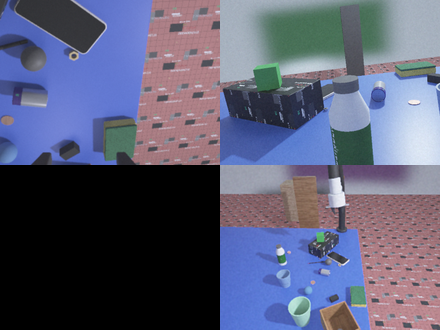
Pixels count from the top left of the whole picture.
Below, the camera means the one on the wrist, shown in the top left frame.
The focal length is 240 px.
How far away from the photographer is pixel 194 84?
182.3 centimetres

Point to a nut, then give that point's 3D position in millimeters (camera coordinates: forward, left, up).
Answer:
(74, 57), at (424, 63, 45)

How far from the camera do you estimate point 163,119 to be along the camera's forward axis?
196.8 cm

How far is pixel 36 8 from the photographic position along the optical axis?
35.7 centimetres

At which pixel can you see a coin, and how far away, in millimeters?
[7, 120], 476 millimeters

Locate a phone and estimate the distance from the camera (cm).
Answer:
(58,15), 37.1 cm

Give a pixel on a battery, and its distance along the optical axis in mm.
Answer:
(29, 97), 423 mm

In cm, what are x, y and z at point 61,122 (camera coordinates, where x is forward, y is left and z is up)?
(51.2, 10.4, -8.6)

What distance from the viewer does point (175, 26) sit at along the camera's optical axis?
4.979 ft

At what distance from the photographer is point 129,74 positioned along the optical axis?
0.476 m

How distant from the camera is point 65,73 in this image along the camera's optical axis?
0.444 metres

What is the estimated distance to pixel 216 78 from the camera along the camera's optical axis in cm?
183.1

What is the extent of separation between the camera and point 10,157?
1.588ft

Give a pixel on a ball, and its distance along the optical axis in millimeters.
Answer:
[33,58], 370 millimeters
